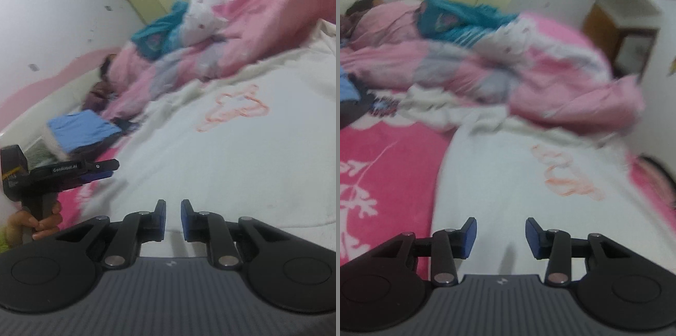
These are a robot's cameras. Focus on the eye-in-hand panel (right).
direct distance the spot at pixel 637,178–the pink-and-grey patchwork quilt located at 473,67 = 29 inches.
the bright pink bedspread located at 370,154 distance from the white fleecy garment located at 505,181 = 8 inches.
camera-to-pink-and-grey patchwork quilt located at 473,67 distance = 25 inches.
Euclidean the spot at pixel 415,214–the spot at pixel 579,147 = 20 inches.
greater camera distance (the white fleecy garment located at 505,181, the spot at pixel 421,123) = The spot at pixel 421,123.
